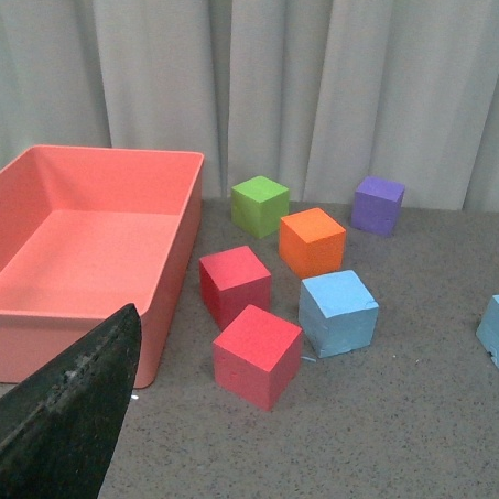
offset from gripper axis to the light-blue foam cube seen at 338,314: right: 4.6 cm / down: 20.6 cm
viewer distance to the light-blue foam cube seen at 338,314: 42.3 cm
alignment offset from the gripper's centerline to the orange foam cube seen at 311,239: right: 2.8 cm / down: 19.7 cm
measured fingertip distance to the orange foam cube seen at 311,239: 43.0 cm
